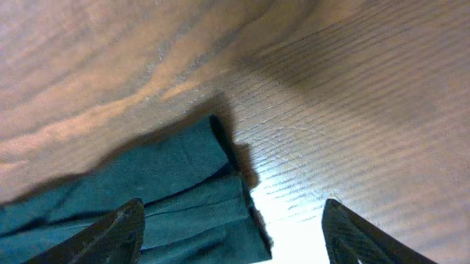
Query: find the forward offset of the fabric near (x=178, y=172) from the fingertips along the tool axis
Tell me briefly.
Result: Around 0.077 meters to go.
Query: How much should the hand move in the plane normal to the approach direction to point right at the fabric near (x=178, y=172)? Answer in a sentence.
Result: Go 0.041 meters left and 0.031 meters down.
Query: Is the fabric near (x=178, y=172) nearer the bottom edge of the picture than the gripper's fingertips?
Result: No.
